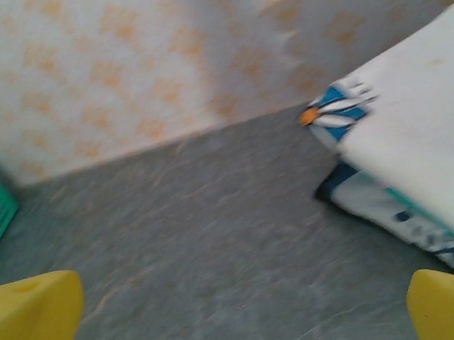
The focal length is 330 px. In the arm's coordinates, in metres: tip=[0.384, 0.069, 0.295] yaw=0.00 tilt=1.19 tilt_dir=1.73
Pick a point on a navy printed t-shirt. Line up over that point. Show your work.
Navy printed t-shirt: at (390, 207)
Spot straight below the gripper: below the picture
Error right in the picture ≈ 0.065 m
Error up in the picture ≈ 0.130 m
Picture right, in the arm's axes = (cos(yaw), sin(yaw)) = (cos(0.00), sin(0.00)) = (1.000, 0.000)
Picture up, in the arm's axes = (-sin(yaw), cos(yaw)) = (0.000, 1.000)
Move = error right × picture right + error up × picture up = 0.065 × (1.000, 0.000) + 0.130 × (0.000, 1.000) = (0.065, 0.130) m
Target = tip + move = (0.384, 0.069) + (0.065, 0.130) = (0.449, 0.199) m
Length of the move = √(0.065² + 0.130²) = 0.145 m
Lined up before moving (within 0.02 m)? 0.145 ≥ 0.02, so no
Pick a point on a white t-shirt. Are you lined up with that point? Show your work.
White t-shirt: at (441, 116)
Spot straight below the gripper: below the picture
Error right in the picture ≈ 0.108 m
Error up in the picture ≈ 0.144 m
Picture right, in the arm's axes = (cos(yaw), sin(yaw)) = (cos(0.00), sin(0.00)) = (1.000, 0.000)
Picture up, in the arm's axes = (-sin(yaw), cos(yaw)) = (0.000, 1.000)
Move = error right × picture right + error up × picture up = 0.108 × (1.000, 0.000) + 0.144 × (0.000, 1.000) = (0.108, 0.144) m
Target = tip + move = (0.384, 0.069) + (0.108, 0.144) = (0.492, 0.213) m
Length of the move = √(0.108² + 0.144²) = 0.180 m
Lined up (within 0.02 m)? 0.180 ≥ 0.02, so no
